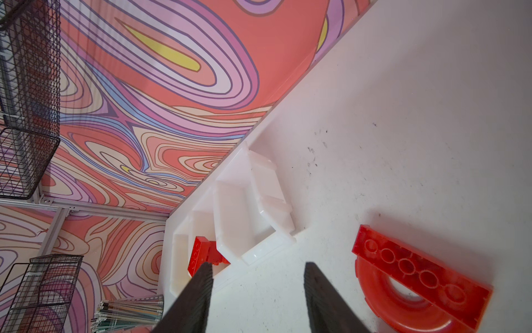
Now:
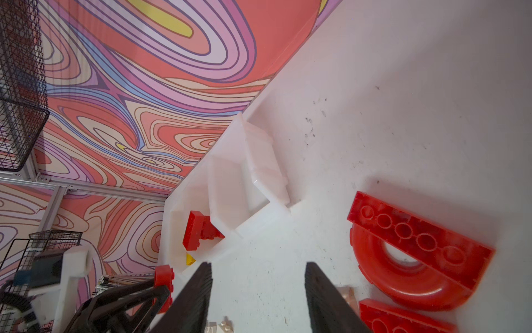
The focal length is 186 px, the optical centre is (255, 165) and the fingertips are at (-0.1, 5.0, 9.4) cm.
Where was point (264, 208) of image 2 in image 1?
[269, 237]
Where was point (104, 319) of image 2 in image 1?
out of view
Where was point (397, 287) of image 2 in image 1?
[403, 322]
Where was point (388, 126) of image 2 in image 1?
[386, 162]
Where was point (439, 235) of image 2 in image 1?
[440, 273]
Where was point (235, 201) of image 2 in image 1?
[241, 228]
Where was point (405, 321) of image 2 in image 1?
out of view
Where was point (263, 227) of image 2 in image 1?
[269, 254]
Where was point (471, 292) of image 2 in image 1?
[473, 331]
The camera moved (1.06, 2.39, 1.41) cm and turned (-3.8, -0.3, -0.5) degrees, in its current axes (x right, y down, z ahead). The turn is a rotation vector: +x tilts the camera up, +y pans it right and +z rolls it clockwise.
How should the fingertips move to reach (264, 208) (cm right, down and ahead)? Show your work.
Same point in image 1: (269, 237)
Lens distortion: small, but non-square pixels can throw off triangulation
Estimated depth ≈ 27.8 cm
Right of the camera ≈ 1.3 cm
Down from the camera ≈ 6.0 cm
From the fingertips = (right, down, depth) − fingertips = (1.3, 6.0, 27.8) − (-0.1, 5.0, 9.4) = (1.4, 1.0, 18.4) cm
Between the fingers? no
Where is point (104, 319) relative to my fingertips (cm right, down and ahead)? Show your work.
Same point in image 1: out of view, so can't triangulate
Estimated depth ≈ 21.1 cm
Right of the camera ≈ -17.1 cm
Down from the camera ≈ 16.4 cm
From the fingertips = (right, down, depth) − fingertips = (-17.1, 16.4, 21.1) − (-0.1, 5.0, 9.4) = (-17.0, 11.4, 11.7) cm
Between the fingers? no
